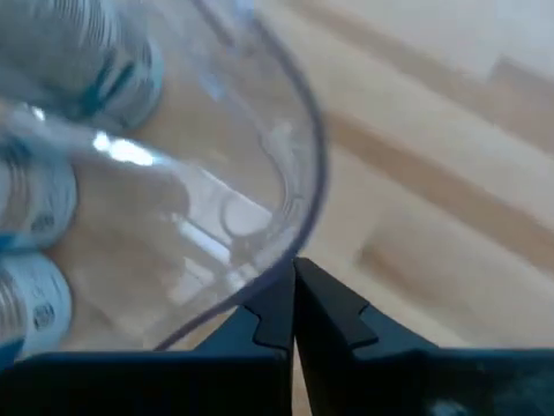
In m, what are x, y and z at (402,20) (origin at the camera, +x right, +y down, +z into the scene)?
(0.057, -0.085, 0.172)

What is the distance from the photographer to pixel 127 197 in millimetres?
187

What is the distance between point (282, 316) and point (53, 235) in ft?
0.529

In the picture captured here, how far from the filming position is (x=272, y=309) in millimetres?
73

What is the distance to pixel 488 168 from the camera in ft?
0.547

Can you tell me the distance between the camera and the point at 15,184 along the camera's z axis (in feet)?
0.500

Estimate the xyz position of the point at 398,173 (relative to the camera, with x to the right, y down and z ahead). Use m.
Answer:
(0.055, -0.015, 0.172)

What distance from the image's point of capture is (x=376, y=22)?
0.173m

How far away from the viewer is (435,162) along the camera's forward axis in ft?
0.557

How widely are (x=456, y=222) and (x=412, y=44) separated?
0.082 m

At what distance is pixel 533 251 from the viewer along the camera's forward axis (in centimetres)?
16.4

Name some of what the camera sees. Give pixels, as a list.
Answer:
- clear bin [306,173]

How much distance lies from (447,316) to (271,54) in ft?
0.473

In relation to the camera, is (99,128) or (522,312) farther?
(99,128)

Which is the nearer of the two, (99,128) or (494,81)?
(494,81)

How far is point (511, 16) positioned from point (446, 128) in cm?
5.5

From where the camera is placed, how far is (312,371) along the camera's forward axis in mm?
83
